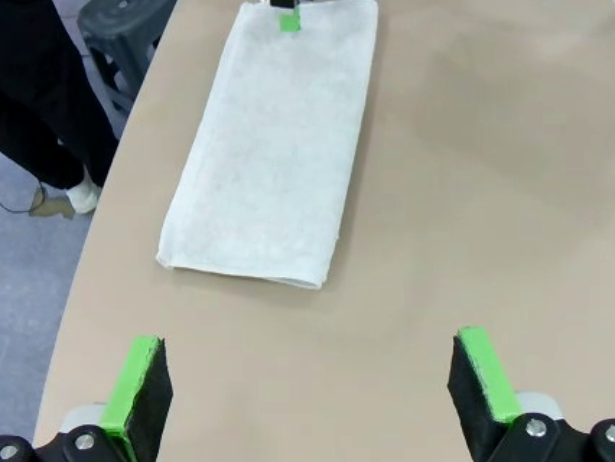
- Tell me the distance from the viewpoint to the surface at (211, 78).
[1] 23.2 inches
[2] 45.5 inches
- 1
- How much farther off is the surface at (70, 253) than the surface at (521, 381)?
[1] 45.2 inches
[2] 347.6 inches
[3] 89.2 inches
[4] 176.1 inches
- 1
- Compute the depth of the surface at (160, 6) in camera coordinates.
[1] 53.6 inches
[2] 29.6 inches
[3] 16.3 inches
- 1
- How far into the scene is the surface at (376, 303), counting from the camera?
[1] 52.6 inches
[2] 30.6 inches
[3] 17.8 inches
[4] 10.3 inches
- 3
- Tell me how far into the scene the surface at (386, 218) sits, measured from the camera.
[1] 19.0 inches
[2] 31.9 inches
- 1
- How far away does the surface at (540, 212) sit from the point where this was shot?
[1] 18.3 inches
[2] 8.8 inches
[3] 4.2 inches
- 1
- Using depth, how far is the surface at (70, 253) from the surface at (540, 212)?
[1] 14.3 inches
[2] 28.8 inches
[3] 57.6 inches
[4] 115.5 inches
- 3
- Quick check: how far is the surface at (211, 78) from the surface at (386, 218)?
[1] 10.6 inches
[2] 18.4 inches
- 1
